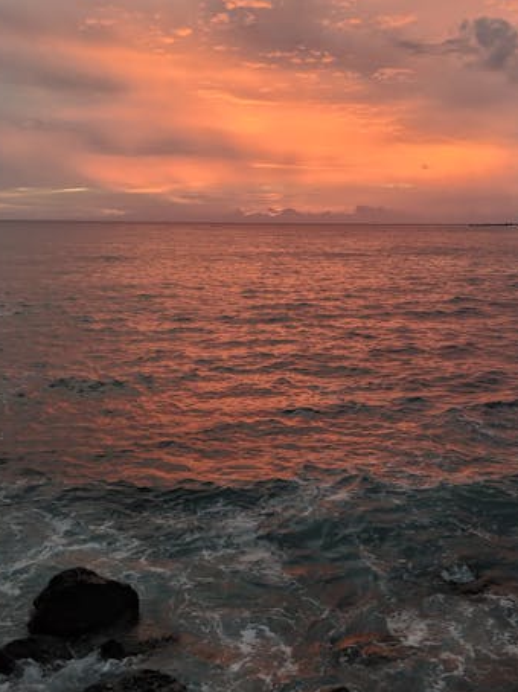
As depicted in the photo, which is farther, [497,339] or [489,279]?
[489,279]

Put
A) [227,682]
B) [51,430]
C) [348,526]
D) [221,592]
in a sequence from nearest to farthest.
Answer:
[227,682] < [221,592] < [348,526] < [51,430]

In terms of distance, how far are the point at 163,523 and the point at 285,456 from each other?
5.27 meters

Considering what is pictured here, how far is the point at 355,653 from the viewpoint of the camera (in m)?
10.7

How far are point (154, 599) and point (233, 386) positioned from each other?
1596 centimetres

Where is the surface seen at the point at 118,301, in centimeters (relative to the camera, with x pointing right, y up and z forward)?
(-1205, 388, 5576)

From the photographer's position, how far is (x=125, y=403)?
996 inches

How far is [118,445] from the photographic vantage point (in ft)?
67.6

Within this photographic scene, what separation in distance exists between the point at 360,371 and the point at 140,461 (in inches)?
556

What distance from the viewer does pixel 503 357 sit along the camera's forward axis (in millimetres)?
32538

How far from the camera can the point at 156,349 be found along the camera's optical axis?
35.8 metres

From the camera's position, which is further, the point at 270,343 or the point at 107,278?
the point at 107,278

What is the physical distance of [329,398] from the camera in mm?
25831

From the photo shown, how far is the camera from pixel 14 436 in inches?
843

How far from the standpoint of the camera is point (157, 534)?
15.0m

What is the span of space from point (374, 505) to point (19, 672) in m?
8.74

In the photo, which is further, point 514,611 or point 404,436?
point 404,436

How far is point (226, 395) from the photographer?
87.1ft

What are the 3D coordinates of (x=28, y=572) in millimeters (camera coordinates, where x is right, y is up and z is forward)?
(-4615, -4525, 13409)

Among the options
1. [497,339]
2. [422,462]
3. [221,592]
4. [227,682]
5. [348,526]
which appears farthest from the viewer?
[497,339]

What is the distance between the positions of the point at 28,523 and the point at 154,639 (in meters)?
5.73

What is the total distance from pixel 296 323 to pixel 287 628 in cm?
3454

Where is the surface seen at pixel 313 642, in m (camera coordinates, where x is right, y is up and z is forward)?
(0.92, -4.95, 11.04)
